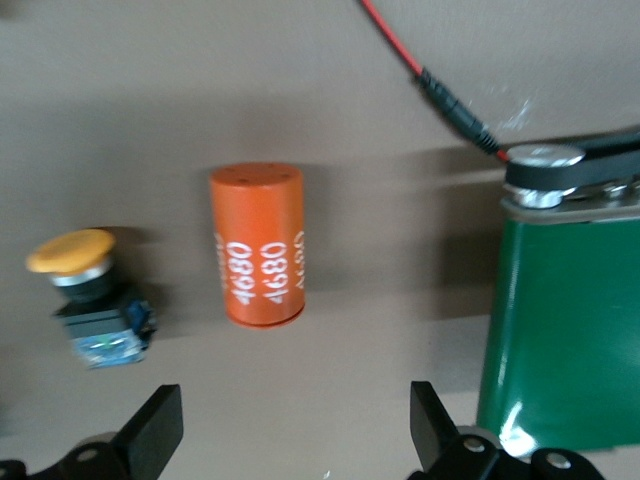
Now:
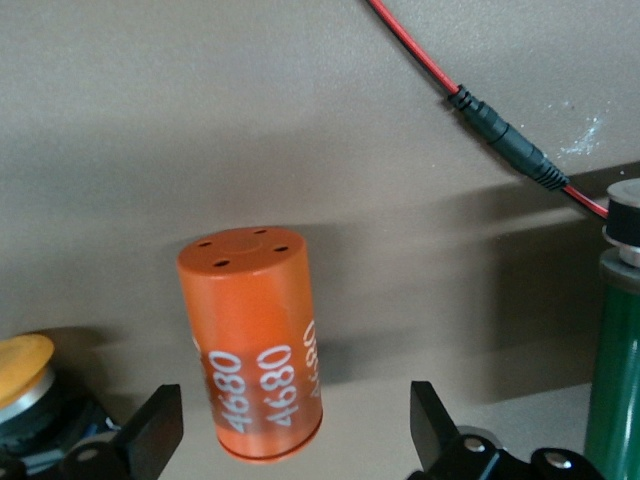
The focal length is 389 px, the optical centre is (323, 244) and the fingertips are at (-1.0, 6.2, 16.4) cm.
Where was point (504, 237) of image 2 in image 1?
[452, 188]
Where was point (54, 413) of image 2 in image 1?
[111, 286]
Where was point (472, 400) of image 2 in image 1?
[420, 319]
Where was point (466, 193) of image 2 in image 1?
[425, 150]
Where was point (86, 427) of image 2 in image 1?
[130, 302]
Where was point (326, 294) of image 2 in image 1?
[314, 219]
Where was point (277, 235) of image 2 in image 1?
[282, 167]
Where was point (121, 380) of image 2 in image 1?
[156, 272]
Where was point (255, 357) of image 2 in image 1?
[260, 248]
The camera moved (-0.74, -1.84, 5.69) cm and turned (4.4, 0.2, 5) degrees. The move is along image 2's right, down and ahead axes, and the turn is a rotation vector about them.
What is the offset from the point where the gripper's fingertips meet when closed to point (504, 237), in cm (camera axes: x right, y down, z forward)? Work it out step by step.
In image 1: (452, 188)
Lens distortion: small
Corrected for the turn = (452, 188) rotated by (-4.4, -0.2, -5) degrees = (445, 207)
Disparity in x = 445 − 504 = -59 px
Pixels from centre = 445 − 323 = 122 px
Depth = (focal length × move right − pixels from centre × move ahead) / disparity = (389 × (-0.74) − 122 × 5.69) / (-59) = (-287.86 − 694.18) / (-59) = -982.04 / (-59) = 16.6 cm
Right of the camera = (x − centre x) × depth / focal length = (504 − 323) × 16.6 / 389 = 7.7 cm
Down from the camera = (y − centre y) × depth / focal length = (237 − 244) × 16.6 / 389 = -0.3 cm
Offset = (right, down, depth) − fingertips = (7.7, -0.3, 16.6) − (-1.0, 6.2, 16.4) = (8.7, -6.5, 0.2) cm
Between the fingers? no
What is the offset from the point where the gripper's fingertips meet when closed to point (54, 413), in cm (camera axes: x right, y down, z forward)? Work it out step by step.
In image 1: (111, 286)
Lens distortion: small
Corrected for the turn = (111, 286) rotated by (-4.4, -0.2, -5) degrees = (112, 335)
Disparity in y = 335 − 413 = -78 px
Pixels from centre = 335 − 244 = 91 px
Depth = (focal length × move down − pixels from centre × move ahead) / disparity = (389 × (-1.84) − 91 × 5.69) / (-78) = (-715.76 − 517.79) / (-78) = -1233.55 / (-78) = 15.8 cm
Right of the camera ≈ -11.1 cm
Down from the camera ≈ 7.0 cm
Offset = (right, down, depth) − fingertips = (-11.1, 7.0, 15.8) − (-1.0, 6.2, 16.4) = (-10.1, 0.8, -0.6) cm
Between the fingers? no
